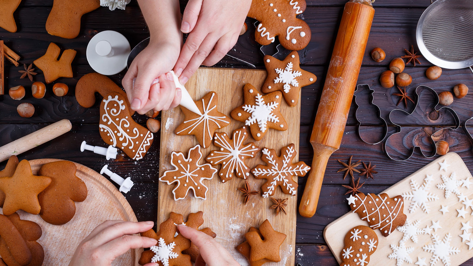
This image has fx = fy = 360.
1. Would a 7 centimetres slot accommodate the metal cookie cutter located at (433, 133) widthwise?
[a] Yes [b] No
[b]
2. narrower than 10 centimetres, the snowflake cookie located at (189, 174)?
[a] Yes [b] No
[a]
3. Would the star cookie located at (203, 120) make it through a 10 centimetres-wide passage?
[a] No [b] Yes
[b]
